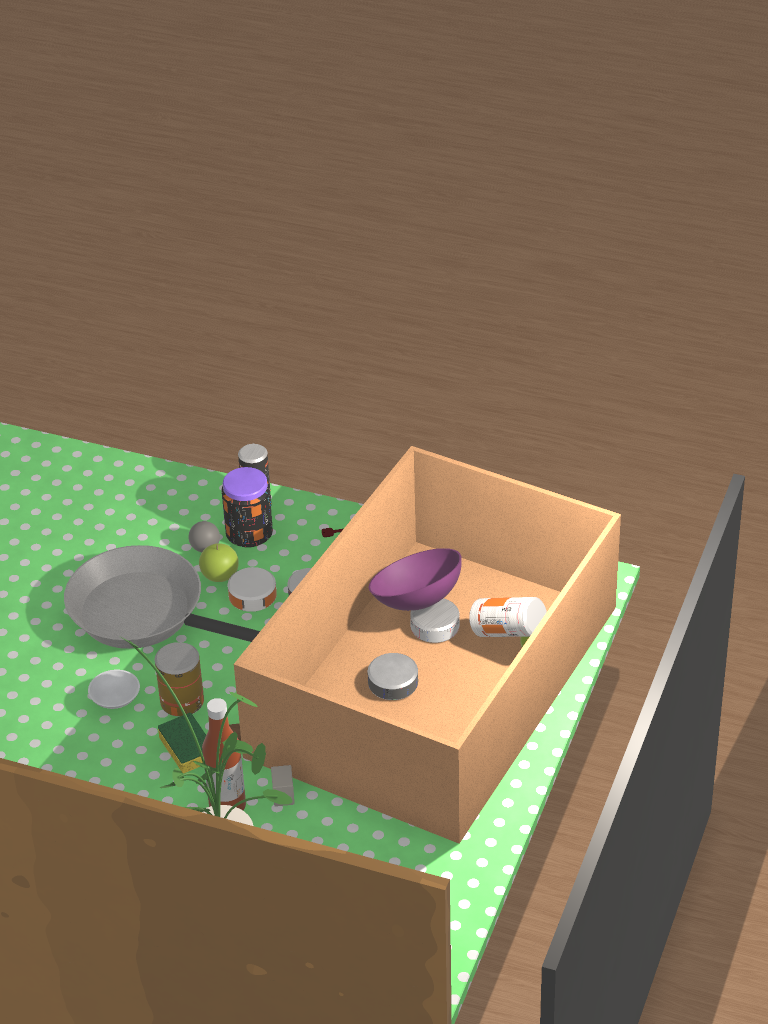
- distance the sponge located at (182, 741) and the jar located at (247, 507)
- 0.51 m
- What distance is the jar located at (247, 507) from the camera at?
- 4.12 m
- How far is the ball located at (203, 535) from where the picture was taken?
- 4.14 m
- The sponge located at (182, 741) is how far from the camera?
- 3.80 m
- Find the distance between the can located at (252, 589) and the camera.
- 4.06 m
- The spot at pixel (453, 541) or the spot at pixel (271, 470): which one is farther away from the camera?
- the spot at pixel (271, 470)
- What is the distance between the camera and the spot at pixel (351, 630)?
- 4.02 m
